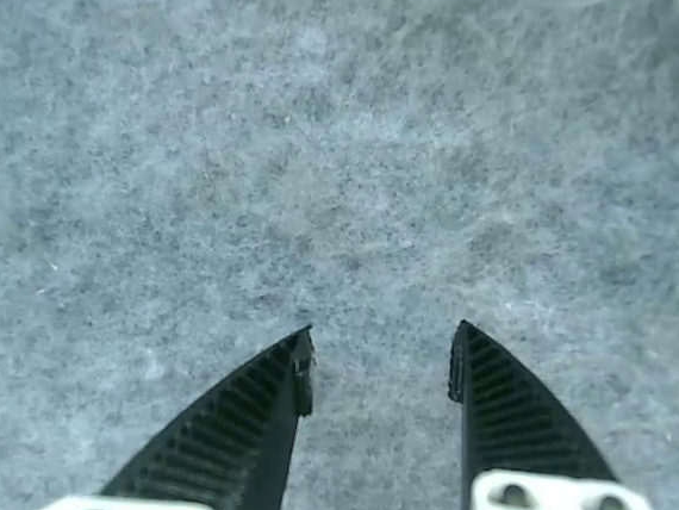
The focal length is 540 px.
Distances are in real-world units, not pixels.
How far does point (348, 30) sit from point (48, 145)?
0.260ft

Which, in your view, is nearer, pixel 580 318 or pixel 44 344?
pixel 580 318

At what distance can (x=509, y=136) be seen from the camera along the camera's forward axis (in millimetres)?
119

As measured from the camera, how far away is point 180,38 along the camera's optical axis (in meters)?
0.126

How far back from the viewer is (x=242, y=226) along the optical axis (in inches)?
5.15

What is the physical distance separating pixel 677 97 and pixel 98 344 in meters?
0.148

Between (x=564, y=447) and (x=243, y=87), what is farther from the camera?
(x=243, y=87)

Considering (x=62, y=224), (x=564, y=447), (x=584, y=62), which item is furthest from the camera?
(x=62, y=224)

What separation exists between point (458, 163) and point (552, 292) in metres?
0.036

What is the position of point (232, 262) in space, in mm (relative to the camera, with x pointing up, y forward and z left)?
(-2, 133, 26)

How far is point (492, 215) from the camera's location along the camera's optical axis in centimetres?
12.2

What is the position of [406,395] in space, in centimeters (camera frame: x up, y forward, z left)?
(-3.5, 13.2, -1.7)

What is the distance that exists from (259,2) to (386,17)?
0.029m

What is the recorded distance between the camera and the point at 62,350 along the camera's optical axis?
0.143m

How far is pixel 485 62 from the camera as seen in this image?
11.8 centimetres

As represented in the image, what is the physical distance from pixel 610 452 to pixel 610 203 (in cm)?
5.9

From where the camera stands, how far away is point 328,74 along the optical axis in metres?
0.123

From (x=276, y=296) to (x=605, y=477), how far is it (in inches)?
3.12

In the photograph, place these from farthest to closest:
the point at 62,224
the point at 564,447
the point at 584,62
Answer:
the point at 62,224 → the point at 584,62 → the point at 564,447

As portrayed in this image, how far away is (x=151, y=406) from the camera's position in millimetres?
142

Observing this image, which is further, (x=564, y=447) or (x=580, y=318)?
(x=580, y=318)

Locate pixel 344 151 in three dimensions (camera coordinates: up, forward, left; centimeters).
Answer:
(2.4, 12.5, -0.1)

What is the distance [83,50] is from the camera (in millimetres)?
130
